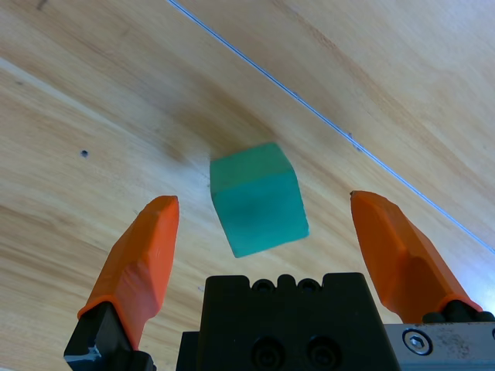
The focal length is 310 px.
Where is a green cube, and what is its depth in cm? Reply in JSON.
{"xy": [257, 199], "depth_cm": 14.2}
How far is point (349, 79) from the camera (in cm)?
16.3
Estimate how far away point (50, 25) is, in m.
0.137
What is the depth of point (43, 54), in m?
0.142
